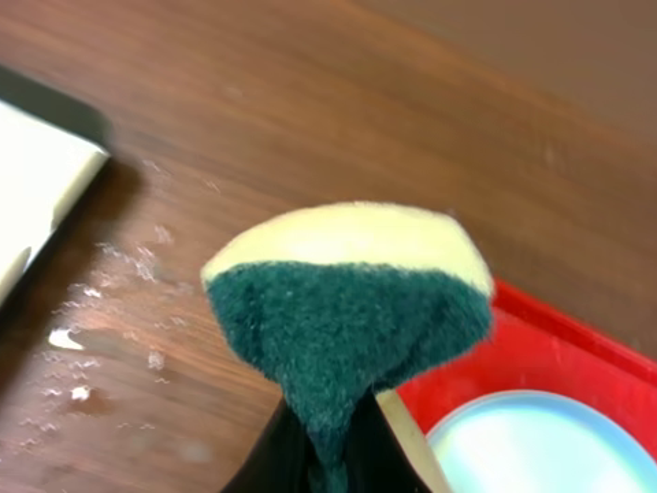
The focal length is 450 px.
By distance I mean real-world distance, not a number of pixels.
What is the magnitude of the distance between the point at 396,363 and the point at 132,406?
0.804 feet

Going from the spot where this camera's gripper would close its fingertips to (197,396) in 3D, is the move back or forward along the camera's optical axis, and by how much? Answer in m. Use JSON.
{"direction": "forward", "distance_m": 0.186}

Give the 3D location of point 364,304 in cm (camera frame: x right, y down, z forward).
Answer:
(0.6, 1.0, 7.5)

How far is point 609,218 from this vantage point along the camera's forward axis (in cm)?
41.8

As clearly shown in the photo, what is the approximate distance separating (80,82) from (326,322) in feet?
1.19

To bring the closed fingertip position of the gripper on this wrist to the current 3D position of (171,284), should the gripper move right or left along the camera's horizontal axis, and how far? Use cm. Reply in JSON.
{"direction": "left", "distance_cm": 10.7}

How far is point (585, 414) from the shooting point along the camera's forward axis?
330 millimetres

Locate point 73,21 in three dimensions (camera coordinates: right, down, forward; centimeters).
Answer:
(-21.0, -18.6, 36.5)

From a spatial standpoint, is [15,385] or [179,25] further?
[179,25]

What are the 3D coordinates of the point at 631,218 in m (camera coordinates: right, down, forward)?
(0.294, -0.027, 0.424)

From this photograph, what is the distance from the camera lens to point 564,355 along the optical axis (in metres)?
0.35

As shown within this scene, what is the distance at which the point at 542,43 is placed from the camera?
0.41 meters

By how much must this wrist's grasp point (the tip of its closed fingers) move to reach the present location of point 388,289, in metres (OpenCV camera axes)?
(0.010, -0.027, -0.020)

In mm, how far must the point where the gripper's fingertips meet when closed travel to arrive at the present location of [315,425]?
20

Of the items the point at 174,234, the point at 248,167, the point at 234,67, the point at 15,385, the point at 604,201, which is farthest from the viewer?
the point at 604,201

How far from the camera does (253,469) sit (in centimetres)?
6.1

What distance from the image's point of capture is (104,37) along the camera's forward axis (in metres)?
0.37

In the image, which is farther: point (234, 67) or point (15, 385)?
point (234, 67)

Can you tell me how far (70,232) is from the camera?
30.1 cm

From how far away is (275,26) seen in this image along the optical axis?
1.350ft

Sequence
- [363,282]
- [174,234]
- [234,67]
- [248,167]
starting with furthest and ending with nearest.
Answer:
1. [234,67]
2. [248,167]
3. [174,234]
4. [363,282]

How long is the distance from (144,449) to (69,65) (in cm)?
29.4

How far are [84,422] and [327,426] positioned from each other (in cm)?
24.7

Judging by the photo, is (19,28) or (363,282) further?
(19,28)

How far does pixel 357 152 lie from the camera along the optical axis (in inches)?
14.96

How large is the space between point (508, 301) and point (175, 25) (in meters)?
0.36

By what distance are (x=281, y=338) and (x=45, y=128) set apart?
0.33 m
